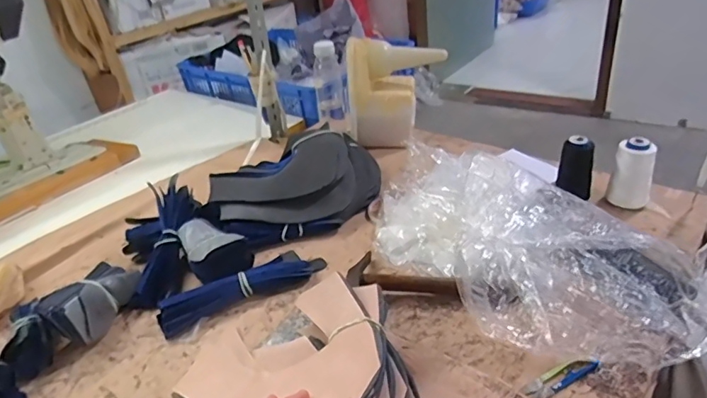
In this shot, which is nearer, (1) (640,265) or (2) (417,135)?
(1) (640,265)

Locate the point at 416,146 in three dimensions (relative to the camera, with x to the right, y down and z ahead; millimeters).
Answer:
(103, -84, 795)

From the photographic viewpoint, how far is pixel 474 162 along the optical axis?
0.679 metres

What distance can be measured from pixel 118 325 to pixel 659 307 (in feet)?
2.120

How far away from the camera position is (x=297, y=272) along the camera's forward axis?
2.214 ft

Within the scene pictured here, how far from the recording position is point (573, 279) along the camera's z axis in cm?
57.8

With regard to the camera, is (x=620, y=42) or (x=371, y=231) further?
(x=620, y=42)

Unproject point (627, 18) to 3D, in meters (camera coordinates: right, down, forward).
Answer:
(1.306, -0.864, 2.340)

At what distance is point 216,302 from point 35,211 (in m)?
0.488

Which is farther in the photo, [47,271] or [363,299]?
[47,271]

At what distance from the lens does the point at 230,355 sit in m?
0.492

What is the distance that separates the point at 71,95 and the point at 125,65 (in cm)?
36.4

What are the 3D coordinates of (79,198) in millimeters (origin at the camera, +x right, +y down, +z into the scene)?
(-514, -1, 920)

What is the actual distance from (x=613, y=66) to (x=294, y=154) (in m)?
2.324

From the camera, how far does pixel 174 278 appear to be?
0.691 meters

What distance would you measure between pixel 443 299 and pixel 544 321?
135 millimetres

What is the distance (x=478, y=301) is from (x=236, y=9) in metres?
2.230

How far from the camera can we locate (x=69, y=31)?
2.013 meters

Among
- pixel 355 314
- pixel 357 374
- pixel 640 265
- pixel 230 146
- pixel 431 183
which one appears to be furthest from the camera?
pixel 230 146

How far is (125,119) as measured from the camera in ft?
4.190

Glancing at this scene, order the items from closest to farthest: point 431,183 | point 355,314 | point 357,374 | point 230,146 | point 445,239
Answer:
point 357,374 < point 355,314 < point 445,239 < point 431,183 < point 230,146

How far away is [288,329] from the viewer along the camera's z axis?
0.580m

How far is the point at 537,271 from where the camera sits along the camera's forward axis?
60.3cm
